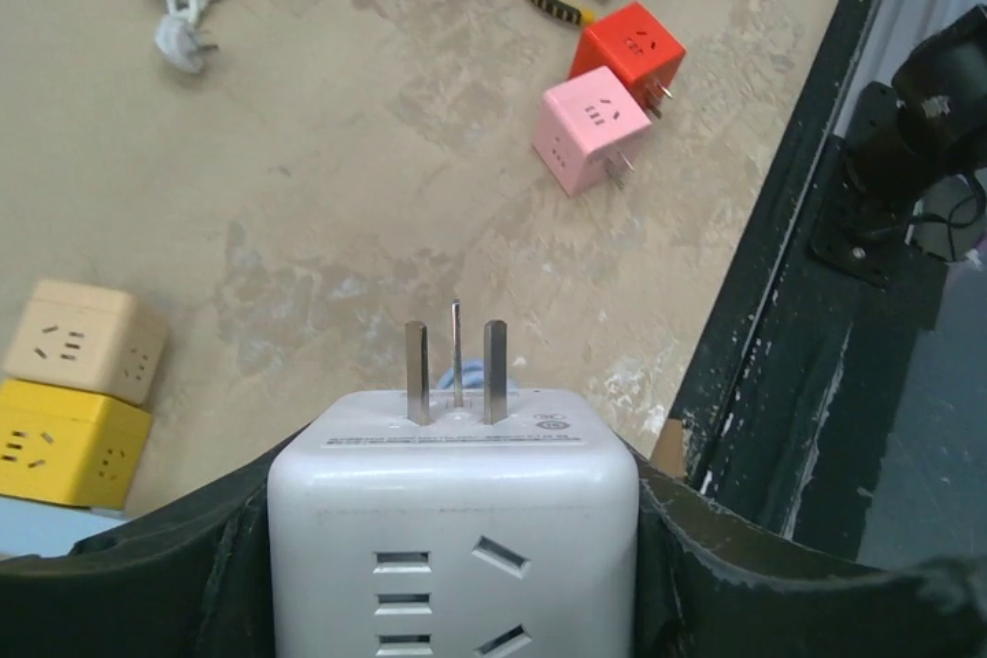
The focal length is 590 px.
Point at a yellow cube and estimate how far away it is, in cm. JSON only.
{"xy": [58, 444], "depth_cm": 30.7}
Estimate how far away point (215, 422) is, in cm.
37.6
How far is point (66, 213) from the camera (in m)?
0.412
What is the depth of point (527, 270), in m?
0.434
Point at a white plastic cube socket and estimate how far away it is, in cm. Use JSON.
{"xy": [453, 524], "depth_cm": 8.9}
